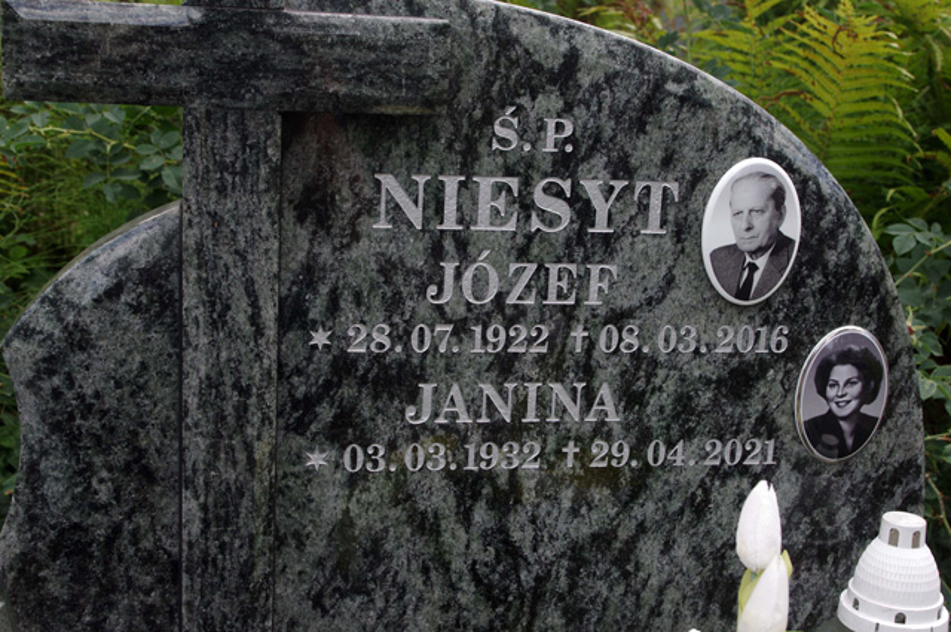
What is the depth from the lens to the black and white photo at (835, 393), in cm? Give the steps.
Edge pixels: (841, 327), (840, 460)
True size parallel to the image plane: about 11.5 cm
Apparent size = sqrt((841 - 840)^2 + (460 - 327)^2) = 133 px
Focal length: about 1290 px
Depth = focal length * true size / apparent size = 1290 * 11.5 / 133 = 111.5 cm
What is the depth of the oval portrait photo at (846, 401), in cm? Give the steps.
Edge pixels: (841, 326), (841, 459)
True size parallel to the image plane: about 11.5 cm
Apparent size = 459 - 326 = 133 px
Depth = focal length * true size / apparent size = 1290 * 11.5 / 133 = 111.5 cm
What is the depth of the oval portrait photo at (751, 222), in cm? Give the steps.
Edge pixels: (751, 157), (751, 304)
True size parallel to the image plane: about 12.1 cm
Apparent size = 304 - 157 = 147 px
Depth = focal length * true size / apparent size = 1290 * 12.1 / 147 = 106.2 cm
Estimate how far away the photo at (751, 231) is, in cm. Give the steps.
Edge pixels: (751, 158), (751, 304)
True size parallel to the image plane: about 12.0 cm
Apparent size = 304 - 158 = 146 px
Depth = focal length * true size / apparent size = 1290 * 12.0 / 146 = 106.0 cm
